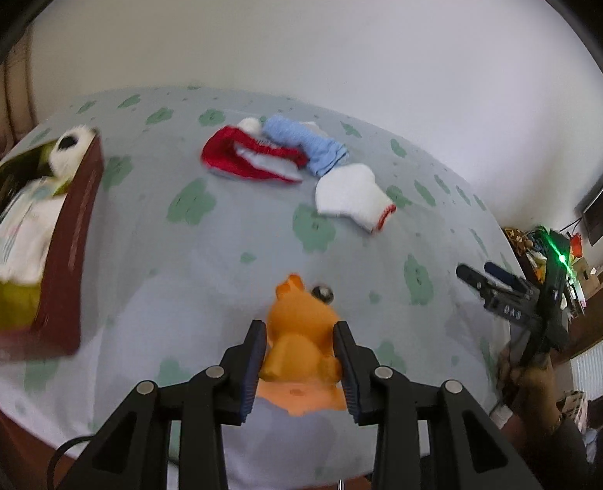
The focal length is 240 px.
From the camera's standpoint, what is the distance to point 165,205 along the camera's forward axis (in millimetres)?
199

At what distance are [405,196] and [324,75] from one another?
320 millimetres

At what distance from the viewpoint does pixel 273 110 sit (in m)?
0.408

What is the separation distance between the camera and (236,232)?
0.677 feet

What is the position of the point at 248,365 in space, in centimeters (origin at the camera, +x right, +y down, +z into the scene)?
(-1.9, 4.2, 7.5)

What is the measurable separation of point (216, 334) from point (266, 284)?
5.7cm

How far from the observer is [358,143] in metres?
0.424

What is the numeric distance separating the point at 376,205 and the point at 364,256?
0.056m

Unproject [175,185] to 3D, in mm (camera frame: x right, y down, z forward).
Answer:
(-130, -63, 218)

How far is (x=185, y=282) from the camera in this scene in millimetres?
163

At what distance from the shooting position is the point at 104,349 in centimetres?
10.7

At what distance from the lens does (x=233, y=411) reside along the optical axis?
5.7cm

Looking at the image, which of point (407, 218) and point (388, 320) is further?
point (407, 218)

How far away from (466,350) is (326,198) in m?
0.238

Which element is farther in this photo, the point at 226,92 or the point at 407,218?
the point at 226,92

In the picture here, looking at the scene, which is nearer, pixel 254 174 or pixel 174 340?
pixel 174 340

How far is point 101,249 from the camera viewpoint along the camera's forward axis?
0.150 m

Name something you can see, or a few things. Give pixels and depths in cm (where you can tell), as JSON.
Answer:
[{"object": "orange plush toy", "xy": [299, 329], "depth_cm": 10.8}, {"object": "dark red box", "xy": [70, 243]}, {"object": "black-and-white plush", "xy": [68, 150]}, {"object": "table", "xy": [210, 266], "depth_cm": 17.8}]
